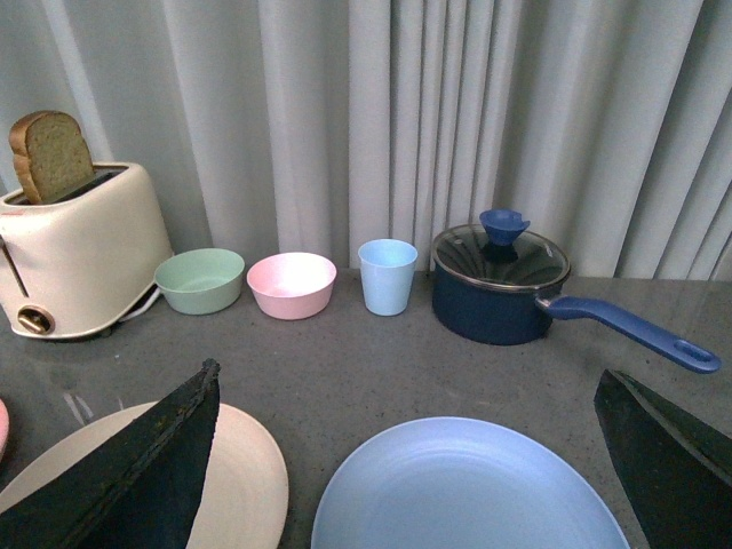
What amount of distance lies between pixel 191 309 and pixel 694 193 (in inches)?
27.62

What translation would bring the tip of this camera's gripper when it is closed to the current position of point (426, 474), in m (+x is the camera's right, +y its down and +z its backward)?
(0.043, 0.144, -0.288)

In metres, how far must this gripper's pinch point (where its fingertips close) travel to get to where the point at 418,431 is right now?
0.331

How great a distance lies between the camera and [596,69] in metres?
0.555

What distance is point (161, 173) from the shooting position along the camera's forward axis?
68.2 cm

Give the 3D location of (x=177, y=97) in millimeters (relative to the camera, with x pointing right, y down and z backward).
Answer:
(-253, -244, -606)

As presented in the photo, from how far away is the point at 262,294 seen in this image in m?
0.570

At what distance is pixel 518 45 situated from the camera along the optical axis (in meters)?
0.548

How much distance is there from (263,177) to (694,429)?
0.657m

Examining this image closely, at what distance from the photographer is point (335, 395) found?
1.562ft

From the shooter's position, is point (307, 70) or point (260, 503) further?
point (307, 70)

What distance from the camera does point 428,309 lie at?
61.6 centimetres

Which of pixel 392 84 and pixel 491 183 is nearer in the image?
pixel 392 84

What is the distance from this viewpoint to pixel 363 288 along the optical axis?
2.020 feet

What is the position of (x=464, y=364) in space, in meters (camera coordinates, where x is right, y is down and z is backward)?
(0.113, 0.097, -0.524)

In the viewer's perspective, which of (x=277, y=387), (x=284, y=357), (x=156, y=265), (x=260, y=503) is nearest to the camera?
(x=260, y=503)

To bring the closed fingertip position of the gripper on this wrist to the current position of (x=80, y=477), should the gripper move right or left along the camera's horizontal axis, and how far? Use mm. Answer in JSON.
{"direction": "left", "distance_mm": 50}

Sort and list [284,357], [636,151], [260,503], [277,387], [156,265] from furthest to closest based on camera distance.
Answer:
[156,265]
[636,151]
[284,357]
[277,387]
[260,503]

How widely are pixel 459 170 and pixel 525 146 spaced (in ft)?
0.330

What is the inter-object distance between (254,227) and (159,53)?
0.872 ft

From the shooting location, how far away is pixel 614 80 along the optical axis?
1.879 feet

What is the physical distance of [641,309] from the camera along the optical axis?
2.060 ft

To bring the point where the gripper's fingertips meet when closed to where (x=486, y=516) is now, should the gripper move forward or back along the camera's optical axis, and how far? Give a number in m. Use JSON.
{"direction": "forward", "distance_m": 0.256}

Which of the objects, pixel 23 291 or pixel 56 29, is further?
pixel 56 29

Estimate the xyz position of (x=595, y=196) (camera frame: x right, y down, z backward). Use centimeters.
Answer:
(32.9, -12.1, -65.1)

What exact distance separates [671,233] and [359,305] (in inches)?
18.72

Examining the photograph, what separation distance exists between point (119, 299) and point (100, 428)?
0.207 metres
